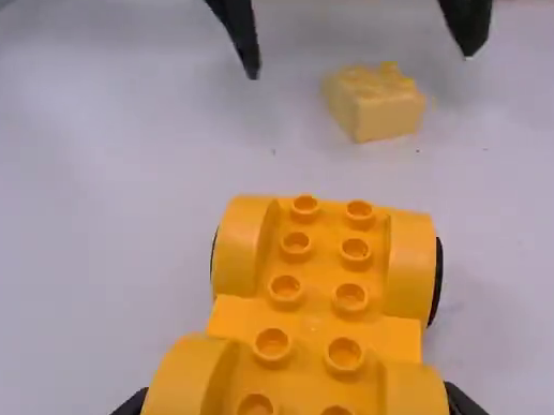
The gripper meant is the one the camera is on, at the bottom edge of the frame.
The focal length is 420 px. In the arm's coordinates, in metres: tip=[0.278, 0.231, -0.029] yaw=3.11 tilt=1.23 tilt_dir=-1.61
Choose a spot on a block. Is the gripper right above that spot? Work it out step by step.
Block: pixel (375, 106)
Spot straight below the gripper: (299, 409)
Error right in the picture ~ 0.035 m
Error up in the picture ~ 0.133 m
Picture right, in the arm's axes = (cos(yaw), sin(yaw)) = (cos(3.11), sin(3.11)) = (-1.000, 0.032)
Picture up, in the arm's axes = (-sin(yaw), cos(yaw)) = (-0.032, -1.000)
Move = error right * picture right + error up * picture up = 0.035 * (-1.000, 0.032) + 0.133 * (-0.032, -1.000) = (-0.039, -0.132) m
New position = tip + move = (0.278, 0.231) + (-0.039, -0.132) = (0.239, 0.099) m
Length of the move = sqrt((-0.039)**2 + (-0.132)**2) = 0.138 m
Lined up (within 0.02 m)? 0.138 >= 0.02, so no
